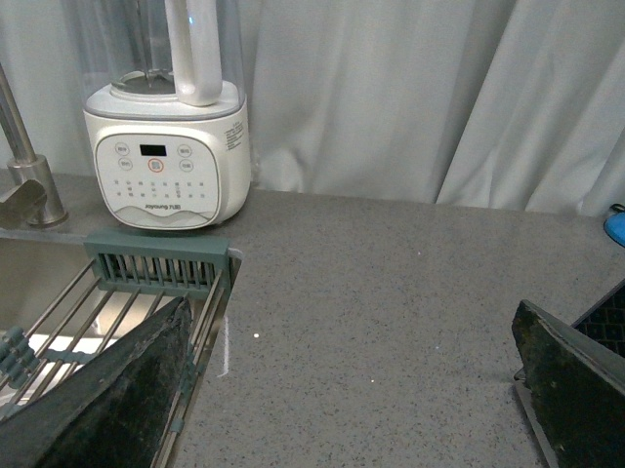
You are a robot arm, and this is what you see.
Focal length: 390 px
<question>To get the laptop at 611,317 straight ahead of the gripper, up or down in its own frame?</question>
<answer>down</answer>
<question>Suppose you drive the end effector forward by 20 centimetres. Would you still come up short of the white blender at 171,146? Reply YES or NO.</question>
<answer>YES</answer>
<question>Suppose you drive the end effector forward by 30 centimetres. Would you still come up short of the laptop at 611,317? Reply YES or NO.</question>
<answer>NO</answer>
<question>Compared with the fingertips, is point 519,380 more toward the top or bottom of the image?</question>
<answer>bottom</answer>
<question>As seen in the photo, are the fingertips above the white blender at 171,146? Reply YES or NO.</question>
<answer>NO</answer>
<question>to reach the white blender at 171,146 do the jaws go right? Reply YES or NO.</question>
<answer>NO</answer>
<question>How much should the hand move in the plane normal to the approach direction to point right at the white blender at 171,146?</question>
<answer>17.6 centimetres to the left, 6.7 centimetres down</answer>
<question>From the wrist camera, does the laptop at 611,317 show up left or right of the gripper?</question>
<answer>right</answer>
